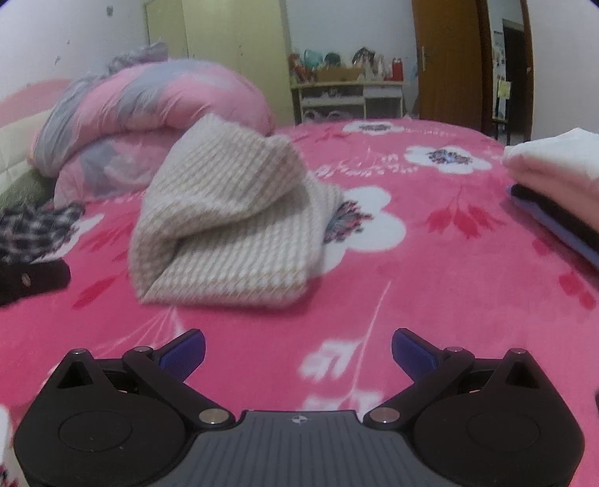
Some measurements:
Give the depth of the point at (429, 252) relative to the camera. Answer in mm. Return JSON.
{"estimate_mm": 320}

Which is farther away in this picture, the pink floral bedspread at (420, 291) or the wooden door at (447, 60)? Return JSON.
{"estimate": "wooden door"}

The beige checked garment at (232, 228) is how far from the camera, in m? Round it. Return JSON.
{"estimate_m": 0.34}

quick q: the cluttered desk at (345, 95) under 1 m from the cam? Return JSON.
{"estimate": false}

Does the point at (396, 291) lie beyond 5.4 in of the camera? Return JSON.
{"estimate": true}

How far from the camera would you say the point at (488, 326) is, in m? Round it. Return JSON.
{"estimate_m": 0.21}

